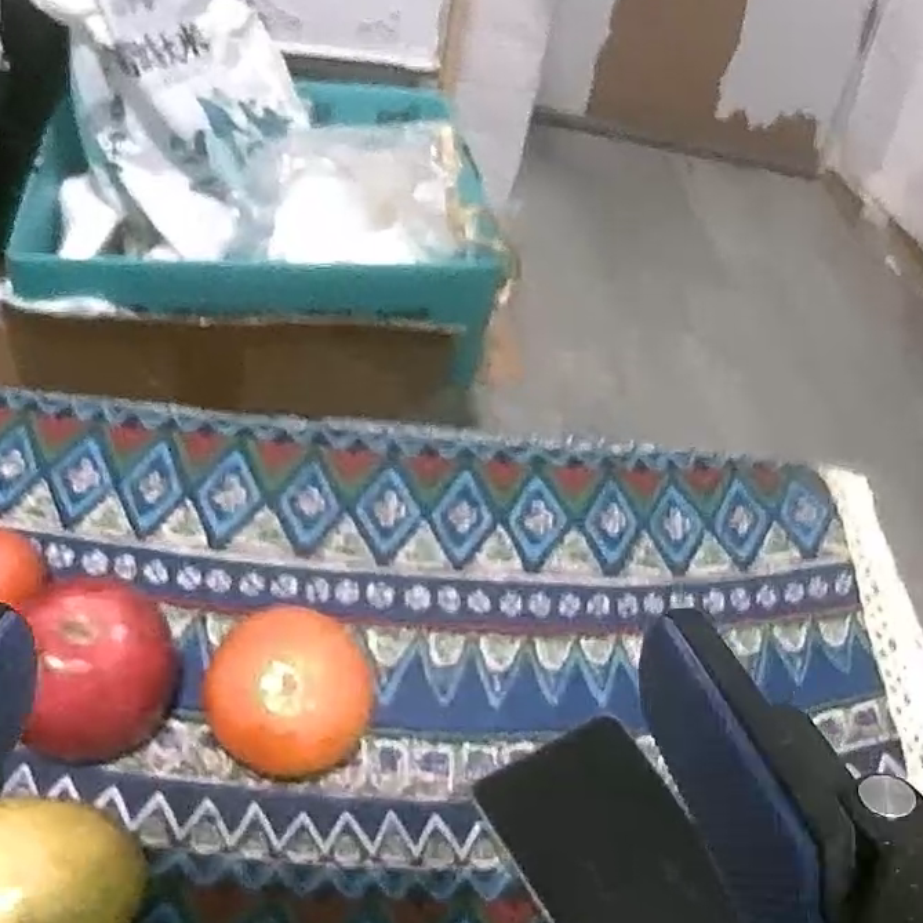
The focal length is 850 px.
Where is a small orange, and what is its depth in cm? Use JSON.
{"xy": [287, 691], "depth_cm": 28.7}
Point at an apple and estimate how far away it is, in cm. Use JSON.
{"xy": [102, 642], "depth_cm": 28.3}
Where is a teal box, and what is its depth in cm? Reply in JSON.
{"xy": [455, 293], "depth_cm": 59.3}
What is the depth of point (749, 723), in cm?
8.0
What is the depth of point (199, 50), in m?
0.65
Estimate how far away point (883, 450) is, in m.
1.05
